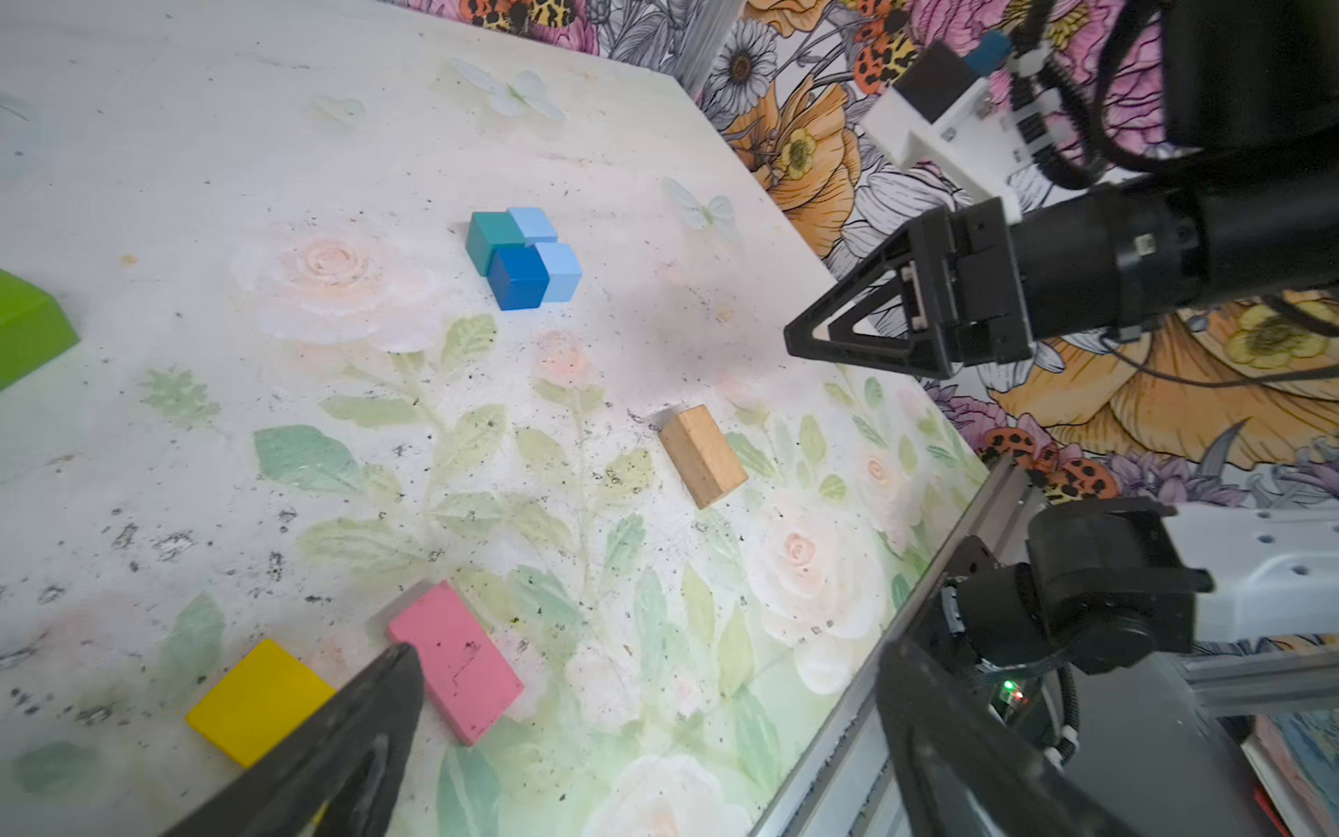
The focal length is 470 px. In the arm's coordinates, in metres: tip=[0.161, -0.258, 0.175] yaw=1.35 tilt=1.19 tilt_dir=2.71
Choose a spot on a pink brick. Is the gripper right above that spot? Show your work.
Pink brick: at (471, 678)
Going straight down, the gripper lands at: (479, 749)
Gap right in the picture ≈ -0.011 m
Gap up in the picture ≈ 0.023 m
Picture right, in the arm's axes = (cos(yaw), sin(yaw)) = (cos(1.35), sin(1.35)) = (0.219, 0.976)
Picture up, in the arm's axes = (-sin(yaw), cos(yaw)) = (-0.976, 0.219)
Move = gap right * picture right + gap up * picture up = -0.011 * (0.219, 0.976) + 0.023 * (-0.976, 0.219) = (-0.025, -0.006) m
Goal = tip + move = (0.161, -0.258) + (-0.025, -0.006) = (0.136, -0.264) m
Length of the move = sqrt((-0.025)^2 + (-0.006)^2) = 0.026 m
Lined up (within 0.02 m)? 0.026 >= 0.02, so no
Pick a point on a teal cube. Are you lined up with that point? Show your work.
Teal cube: at (495, 231)
Going straight down, the gripper lands at: (479, 749)
Gap right in the picture ≈ -0.056 m (as if seen from straight overhead; perspective puts the point's pixel right of the landing spot)
Gap up in the picture ≈ 0.281 m
Picture right, in the arm's axes = (cos(yaw), sin(yaw)) = (cos(1.35), sin(1.35)) = (0.219, 0.976)
Picture up, in the arm's axes = (-sin(yaw), cos(yaw)) = (-0.976, 0.219)
Move = gap right * picture right + gap up * picture up = -0.056 * (0.219, 0.976) + 0.281 * (-0.976, 0.219) = (-0.287, 0.007) m
Goal = tip + move = (0.161, -0.258) + (-0.287, 0.007) = (-0.126, -0.251) m
Length of the move = sqrt((-0.287)^2 + 0.007^2) = 0.287 m
Lined up (within 0.02 m)? 0.287 >= 0.02, so no
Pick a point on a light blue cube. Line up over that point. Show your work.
Light blue cube: at (555, 254)
Going straight down, the gripper lands at: (479, 749)
Gap right in the picture ≈ -0.012 m (as if seen from straight overhead; perspective puts the point's pixel right of the landing spot)
Gap up in the picture ≈ 0.283 m
Picture right, in the arm's axes = (cos(yaw), sin(yaw)) = (cos(1.35), sin(1.35)) = (0.219, 0.976)
Picture up, in the arm's axes = (-sin(yaw), cos(yaw)) = (-0.976, 0.219)
Move = gap right * picture right + gap up * picture up = -0.012 * (0.219, 0.976) + 0.283 * (-0.976, 0.219) = (-0.279, 0.050) m
Goal = tip + move = (0.161, -0.258) + (-0.279, 0.050) = (-0.118, -0.208) m
Length of the move = sqrt((-0.279)^2 + 0.050^2) = 0.283 m
Already lined up (within 0.02 m)? 0.283 >= 0.02, so no
